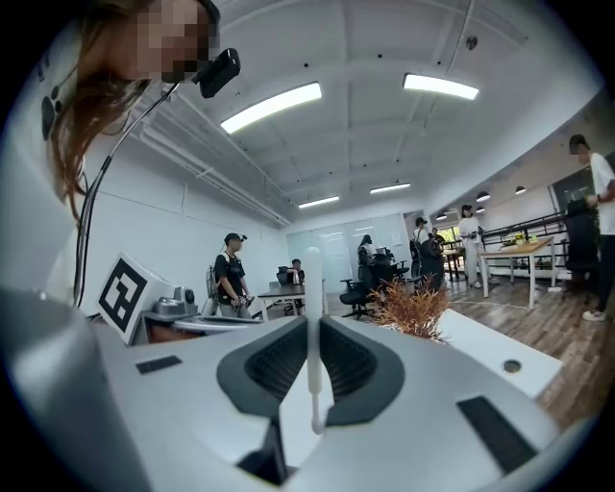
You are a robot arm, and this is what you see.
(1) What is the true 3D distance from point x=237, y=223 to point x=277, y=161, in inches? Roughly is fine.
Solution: 72
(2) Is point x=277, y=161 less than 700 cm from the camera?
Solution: Yes.
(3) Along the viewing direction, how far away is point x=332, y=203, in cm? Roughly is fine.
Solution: 519
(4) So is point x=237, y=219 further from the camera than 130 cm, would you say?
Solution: Yes.
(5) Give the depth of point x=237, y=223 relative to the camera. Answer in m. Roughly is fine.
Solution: 3.24
